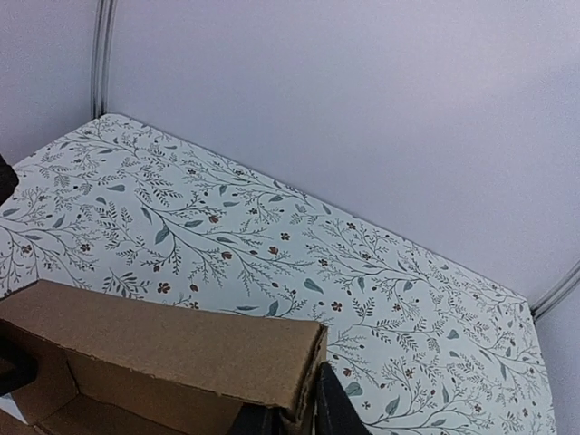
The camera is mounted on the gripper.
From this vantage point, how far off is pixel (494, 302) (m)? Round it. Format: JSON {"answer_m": 0.54}
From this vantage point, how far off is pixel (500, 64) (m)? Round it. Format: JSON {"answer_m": 0.37}
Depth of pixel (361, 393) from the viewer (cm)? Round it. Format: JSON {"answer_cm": 7}
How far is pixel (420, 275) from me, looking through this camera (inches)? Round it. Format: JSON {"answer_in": 21}
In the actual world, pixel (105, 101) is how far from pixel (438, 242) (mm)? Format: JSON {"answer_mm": 822}
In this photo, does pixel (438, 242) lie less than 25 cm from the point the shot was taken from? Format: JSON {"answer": false}
